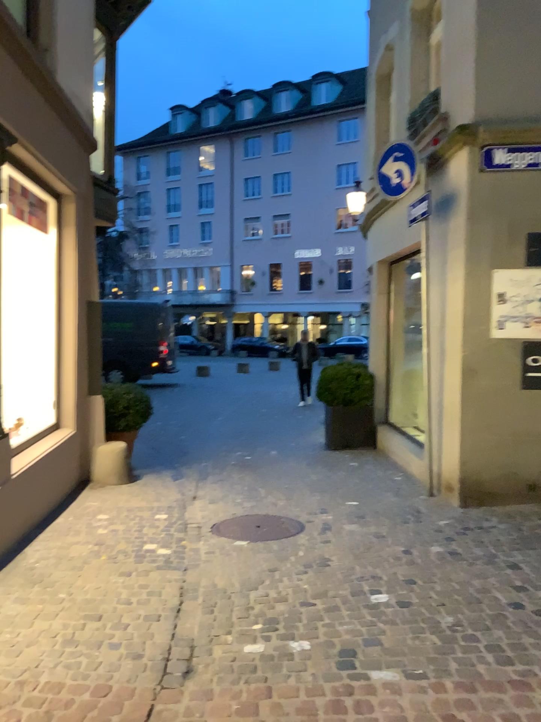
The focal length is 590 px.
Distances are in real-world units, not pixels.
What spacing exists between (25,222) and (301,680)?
381 cm

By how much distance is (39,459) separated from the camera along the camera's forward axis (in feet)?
14.9

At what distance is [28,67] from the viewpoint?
13.0 feet

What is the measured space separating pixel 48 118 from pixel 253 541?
3.55 m

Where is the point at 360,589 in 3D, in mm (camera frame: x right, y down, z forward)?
(506, 1308, 3293)

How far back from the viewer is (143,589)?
11.1 ft

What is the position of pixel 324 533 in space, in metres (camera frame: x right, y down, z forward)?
(0.40, 1.31, 4.35)

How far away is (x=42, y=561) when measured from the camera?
12.4ft

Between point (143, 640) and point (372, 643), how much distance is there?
1056 mm

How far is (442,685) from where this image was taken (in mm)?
2359

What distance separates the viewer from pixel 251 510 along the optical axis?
4.97 metres

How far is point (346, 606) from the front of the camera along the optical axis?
3.08 meters

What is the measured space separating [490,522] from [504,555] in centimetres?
73

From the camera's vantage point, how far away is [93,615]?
303cm

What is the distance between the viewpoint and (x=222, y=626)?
293cm

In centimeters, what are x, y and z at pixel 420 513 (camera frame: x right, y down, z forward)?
(120, 127, 473)
